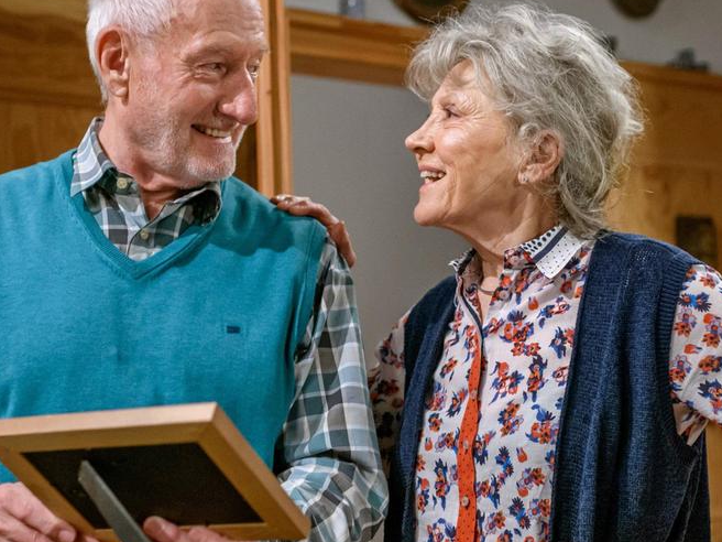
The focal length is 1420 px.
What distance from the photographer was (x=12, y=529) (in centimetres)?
140

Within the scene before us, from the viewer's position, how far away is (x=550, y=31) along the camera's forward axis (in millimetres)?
1986

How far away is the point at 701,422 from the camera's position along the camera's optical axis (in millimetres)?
1839

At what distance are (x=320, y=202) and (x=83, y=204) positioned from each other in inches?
140

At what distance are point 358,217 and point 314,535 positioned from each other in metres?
3.72

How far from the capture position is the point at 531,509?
177cm

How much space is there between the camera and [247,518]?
132 centimetres

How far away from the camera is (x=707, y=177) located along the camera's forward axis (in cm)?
587

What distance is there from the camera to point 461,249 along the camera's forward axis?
5.59 meters

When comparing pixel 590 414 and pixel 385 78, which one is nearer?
pixel 590 414

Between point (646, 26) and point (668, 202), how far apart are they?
72 cm

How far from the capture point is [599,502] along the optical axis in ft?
5.76

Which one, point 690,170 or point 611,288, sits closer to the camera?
point 611,288

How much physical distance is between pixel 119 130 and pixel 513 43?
1.89ft

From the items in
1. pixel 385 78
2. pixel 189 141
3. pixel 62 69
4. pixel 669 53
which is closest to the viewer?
pixel 189 141

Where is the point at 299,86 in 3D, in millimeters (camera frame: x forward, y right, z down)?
(5127, -221, -667)

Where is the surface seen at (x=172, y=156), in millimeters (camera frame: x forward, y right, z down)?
(1689, -225, -136)

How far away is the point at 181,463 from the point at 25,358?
1.33ft

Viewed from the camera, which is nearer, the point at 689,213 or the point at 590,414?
the point at 590,414

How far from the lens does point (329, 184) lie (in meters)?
5.17

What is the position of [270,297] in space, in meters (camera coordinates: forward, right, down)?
(1.66, -0.11, 0.03)

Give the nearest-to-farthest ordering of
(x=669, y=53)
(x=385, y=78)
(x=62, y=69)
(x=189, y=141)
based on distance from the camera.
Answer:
(x=189, y=141)
(x=62, y=69)
(x=385, y=78)
(x=669, y=53)

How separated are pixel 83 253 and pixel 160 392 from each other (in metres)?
0.19
